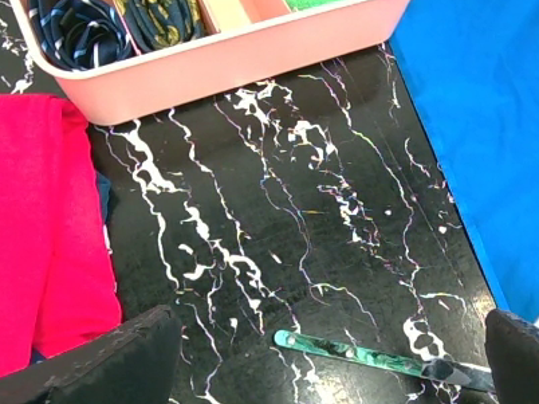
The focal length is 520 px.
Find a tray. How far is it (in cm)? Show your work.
Pixel: (258, 39)
Endpoints: (20, 25), (394, 25)
Size in the image = 394 − 20 = 374 px
Physical size ≈ 28.6 cm
Depth = focal length × physical size / size in the image = 520 × 28.6 / 374 = 39.8 cm
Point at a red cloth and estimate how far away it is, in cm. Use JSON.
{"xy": [6, 177], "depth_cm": 35.5}
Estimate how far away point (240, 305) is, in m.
0.396
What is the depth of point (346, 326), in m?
0.406
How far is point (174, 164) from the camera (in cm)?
41.8
